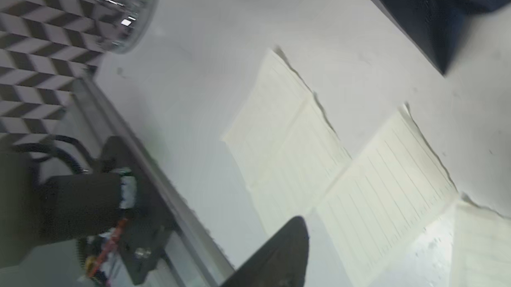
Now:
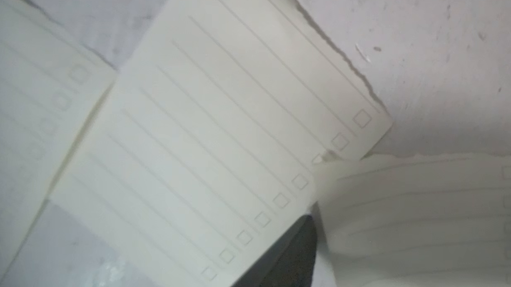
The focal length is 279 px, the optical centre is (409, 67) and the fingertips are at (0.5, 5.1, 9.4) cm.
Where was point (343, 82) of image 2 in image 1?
[437, 171]
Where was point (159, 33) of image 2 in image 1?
[372, 145]
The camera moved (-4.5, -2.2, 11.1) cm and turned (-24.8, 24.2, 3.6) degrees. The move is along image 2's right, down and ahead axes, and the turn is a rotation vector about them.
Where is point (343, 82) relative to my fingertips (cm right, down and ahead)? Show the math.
In image 1: (437, 171)
Lens distortion: small, but non-square pixels can throw off triangulation
Depth ≈ 8.4 cm
Right of the camera = (x - centre x) × depth / focal length = (343 - 409) × 8.4 / 279 = -2.0 cm
Down from the camera = (y - centre y) × depth / focal length = (82 - 67) × 8.4 / 279 = 0.5 cm
Offset = (right, down, depth) - fingertips = (-2.0, 0.5, 8.4) - (0.5, 5.1, 9.4) = (-2.5, -4.6, -1.0) cm
If I closed now, would that point be between the fingertips? no
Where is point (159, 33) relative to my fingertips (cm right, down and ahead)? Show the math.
In image 1: (372, 145)
Lens distortion: small
Without the rotation = (372, 145) rotated by (24.8, -24.2, -3.6) degrees = (240, 29)
Disparity in x = 240 - 159 = 81 px
Pixels from centre = 240 - 409 = -169 px
Depth = (focal length × move right - pixels from centre × move ahead) / disparity = (279 × (-4.5) - (-169) × 11.1) / 81 = (-1255.5 - (-1875.9)) / 81 = 620.4 / 81 = 7.7 cm
Right of the camera = (x - centre x) × depth / focal length = (159 - 409) × 7.7 / 279 = -6.9 cm
Down from the camera = (y - centre y) × depth / focal length = (33 - 67) × 7.7 / 279 = -0.9 cm
Offset = (right, down, depth) - fingertips = (-6.9, -0.9, 7.7) - (0.5, 5.1, 9.4) = (-7.4, -6.0, -1.7) cm
If I closed now, would that point be between the fingertips? no
